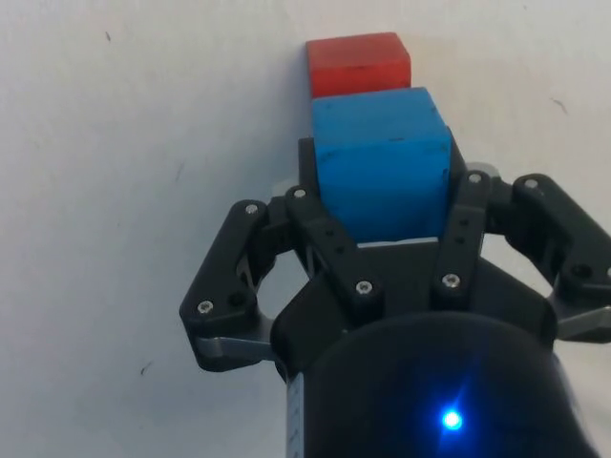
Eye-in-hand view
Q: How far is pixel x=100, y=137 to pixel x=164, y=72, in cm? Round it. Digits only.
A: 6
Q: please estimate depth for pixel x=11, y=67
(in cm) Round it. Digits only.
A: 32
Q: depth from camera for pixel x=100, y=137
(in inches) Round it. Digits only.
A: 13
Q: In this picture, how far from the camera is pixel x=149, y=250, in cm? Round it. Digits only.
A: 39
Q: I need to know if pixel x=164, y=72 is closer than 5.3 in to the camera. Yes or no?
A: no
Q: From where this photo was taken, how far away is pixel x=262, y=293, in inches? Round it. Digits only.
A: 16
